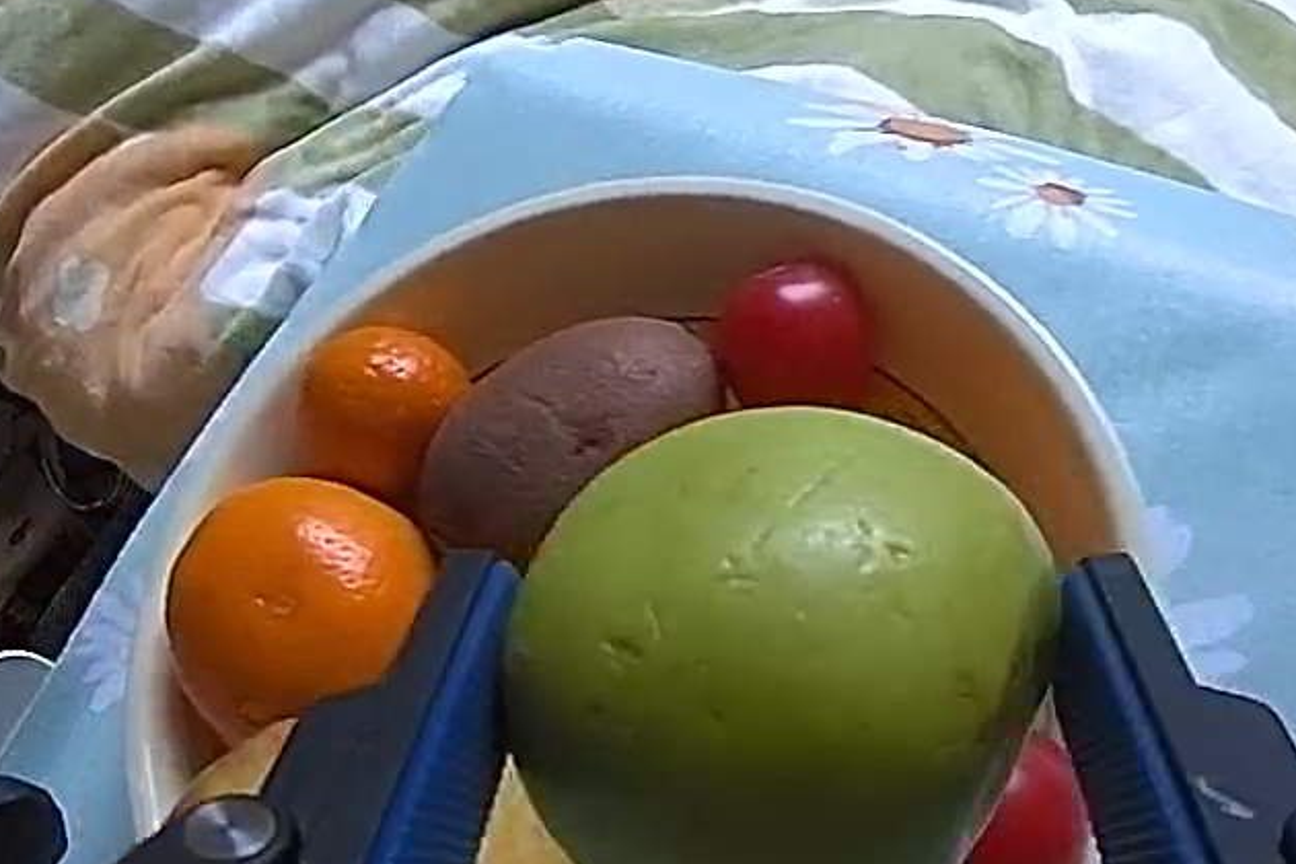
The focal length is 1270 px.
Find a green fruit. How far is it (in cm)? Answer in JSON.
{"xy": [780, 640], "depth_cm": 9.4}
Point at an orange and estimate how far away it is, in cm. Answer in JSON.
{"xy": [301, 585], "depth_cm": 21.2}
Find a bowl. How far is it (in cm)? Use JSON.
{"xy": [564, 260], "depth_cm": 27.1}
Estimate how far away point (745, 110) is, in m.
0.33
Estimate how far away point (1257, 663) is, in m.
0.22
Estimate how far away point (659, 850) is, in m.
0.10
